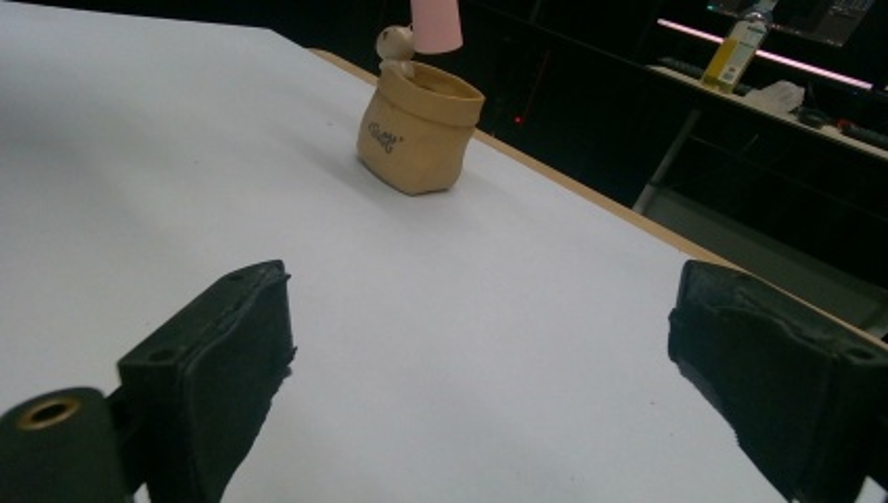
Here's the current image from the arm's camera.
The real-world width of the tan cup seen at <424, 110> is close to 7.9cm.
